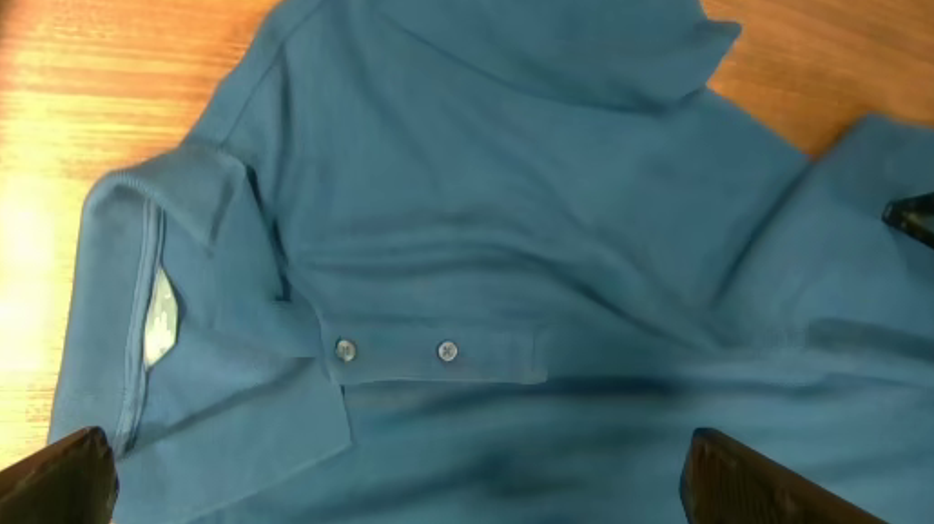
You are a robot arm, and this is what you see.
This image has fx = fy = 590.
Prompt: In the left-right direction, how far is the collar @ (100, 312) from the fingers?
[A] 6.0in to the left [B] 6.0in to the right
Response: A

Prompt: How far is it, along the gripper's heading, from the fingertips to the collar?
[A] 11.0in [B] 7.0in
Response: B

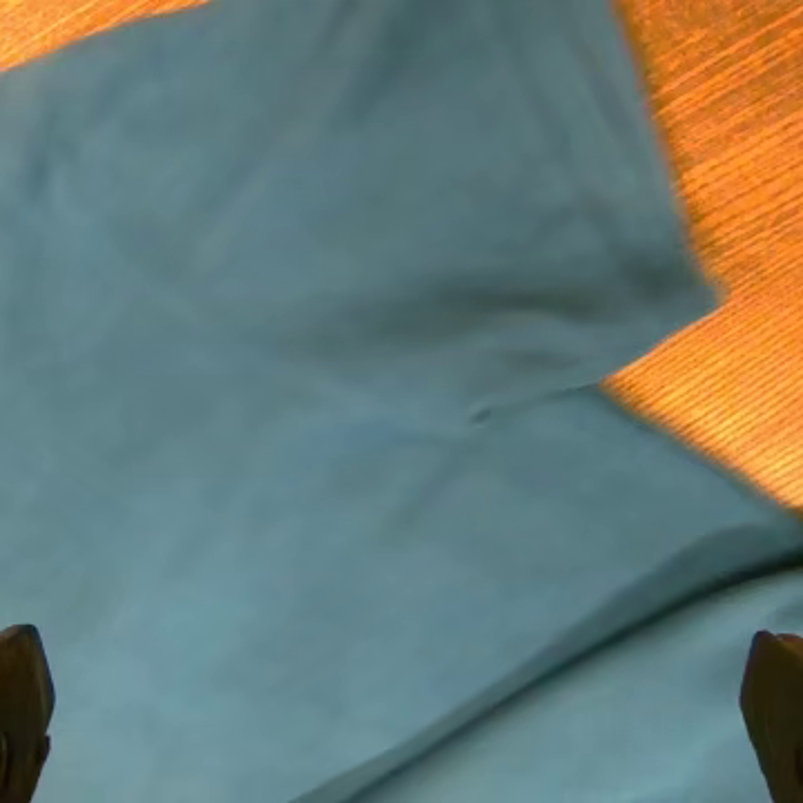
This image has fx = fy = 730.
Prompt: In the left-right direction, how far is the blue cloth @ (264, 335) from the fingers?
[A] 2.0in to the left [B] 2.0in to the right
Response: A

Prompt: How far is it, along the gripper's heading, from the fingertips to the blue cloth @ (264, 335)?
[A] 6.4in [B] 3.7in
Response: A

